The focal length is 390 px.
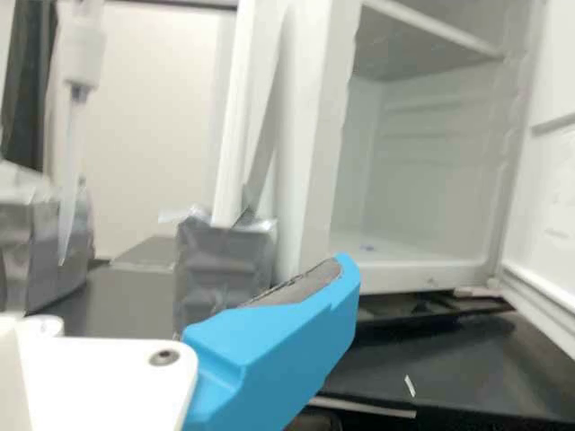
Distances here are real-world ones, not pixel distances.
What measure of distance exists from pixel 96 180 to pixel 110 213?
0.11m

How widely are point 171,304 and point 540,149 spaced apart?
1.507 feet

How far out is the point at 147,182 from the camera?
1168mm

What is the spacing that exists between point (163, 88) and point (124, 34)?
0.609 ft

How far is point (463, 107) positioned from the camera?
578 millimetres

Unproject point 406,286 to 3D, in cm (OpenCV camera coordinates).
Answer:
(14.0, 8.7, 47.5)

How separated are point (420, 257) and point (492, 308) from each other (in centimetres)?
10.5

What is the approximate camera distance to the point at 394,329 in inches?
17.57

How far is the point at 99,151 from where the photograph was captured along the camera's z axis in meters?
1.17

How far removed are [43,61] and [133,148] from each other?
1.049 feet

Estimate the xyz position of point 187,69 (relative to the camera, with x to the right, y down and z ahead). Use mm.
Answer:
(-300, -422, 1139)

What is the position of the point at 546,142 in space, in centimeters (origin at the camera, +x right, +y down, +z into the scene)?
(27.9, -8.0, 43.3)

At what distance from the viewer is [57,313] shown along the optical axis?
1.352 ft

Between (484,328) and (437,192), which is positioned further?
(437,192)

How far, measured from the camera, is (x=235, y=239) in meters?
0.38

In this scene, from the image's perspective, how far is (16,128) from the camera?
111.5 cm

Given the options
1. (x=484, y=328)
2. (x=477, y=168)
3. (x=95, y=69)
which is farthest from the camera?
(x=477, y=168)

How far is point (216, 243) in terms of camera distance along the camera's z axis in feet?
1.22

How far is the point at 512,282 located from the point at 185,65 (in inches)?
39.93

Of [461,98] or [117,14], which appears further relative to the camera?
[117,14]

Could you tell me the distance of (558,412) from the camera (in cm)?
31.3

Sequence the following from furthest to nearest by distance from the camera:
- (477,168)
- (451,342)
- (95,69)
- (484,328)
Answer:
(477,168)
(484,328)
(451,342)
(95,69)

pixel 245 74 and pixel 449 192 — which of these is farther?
pixel 449 192
